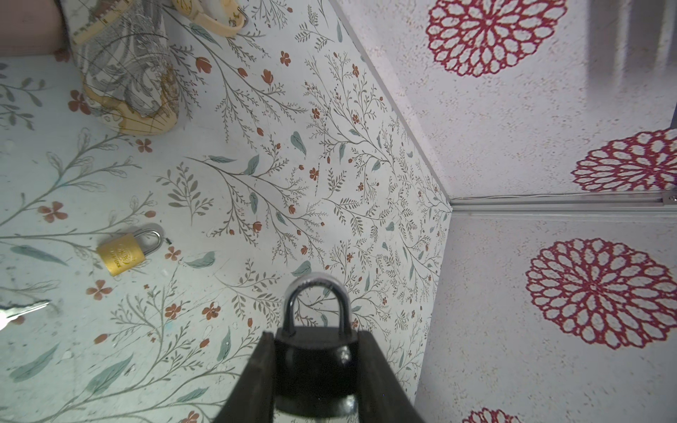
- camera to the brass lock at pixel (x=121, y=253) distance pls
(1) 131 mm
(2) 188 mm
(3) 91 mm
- 2
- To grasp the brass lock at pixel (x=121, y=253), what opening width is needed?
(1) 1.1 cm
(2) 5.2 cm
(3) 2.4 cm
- 3
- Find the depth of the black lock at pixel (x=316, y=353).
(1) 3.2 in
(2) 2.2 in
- 1
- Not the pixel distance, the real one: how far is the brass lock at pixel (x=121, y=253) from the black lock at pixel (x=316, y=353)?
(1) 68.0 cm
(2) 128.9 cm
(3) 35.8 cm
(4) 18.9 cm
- 4
